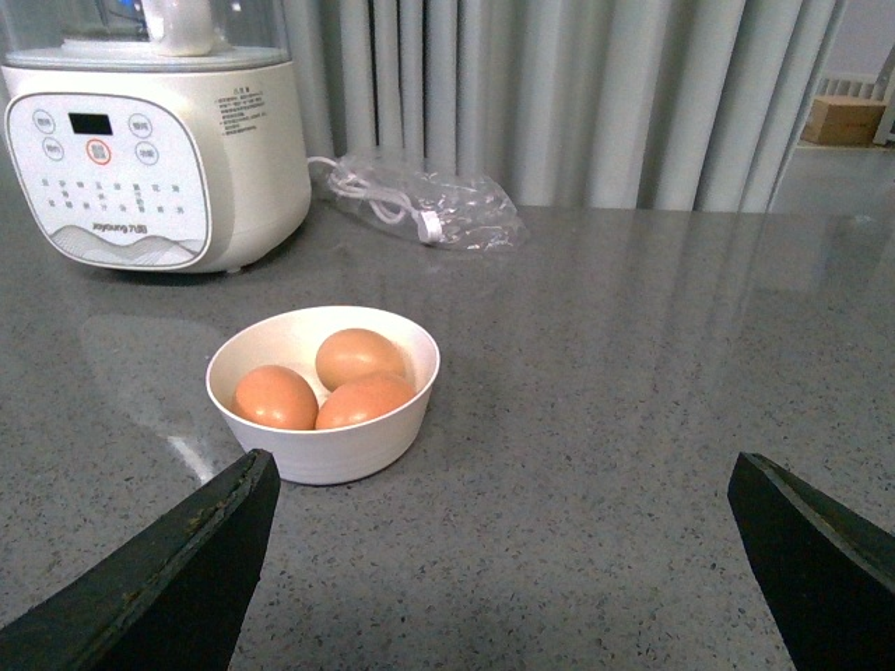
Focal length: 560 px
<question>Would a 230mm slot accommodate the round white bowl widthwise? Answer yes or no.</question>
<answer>Yes</answer>
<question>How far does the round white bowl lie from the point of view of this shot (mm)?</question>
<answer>About 257mm.</answer>
